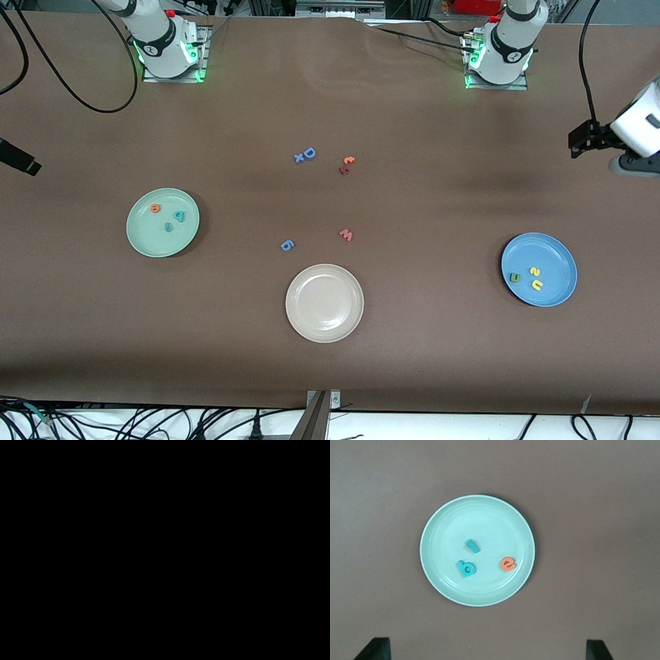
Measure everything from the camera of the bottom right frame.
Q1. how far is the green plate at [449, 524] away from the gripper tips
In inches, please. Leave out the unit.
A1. 17

